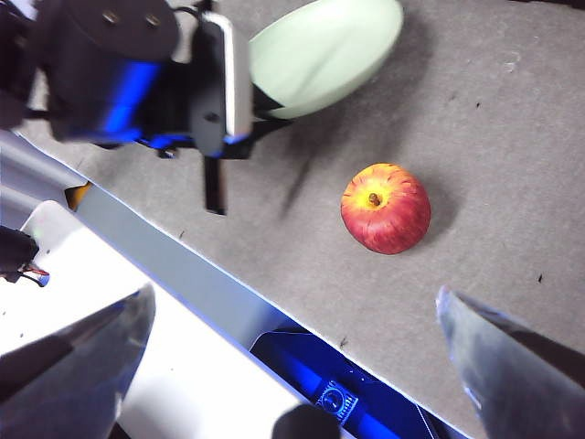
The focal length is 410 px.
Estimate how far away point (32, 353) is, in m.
0.086
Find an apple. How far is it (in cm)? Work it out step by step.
Pixel: (386, 208)
Endpoints: (354, 176), (419, 242)
Span in pixels = sqrt((419 - 354)^2 + (242 - 176)^2) = 93 px
Actual span: about 7.3 cm
Depth = focal length * actual span / span in pixels = 410 * 7.3 / 93 = 32.2 cm
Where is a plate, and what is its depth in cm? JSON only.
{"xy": [330, 49], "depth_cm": 40.8}
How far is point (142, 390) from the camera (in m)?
0.408
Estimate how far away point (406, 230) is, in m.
0.312
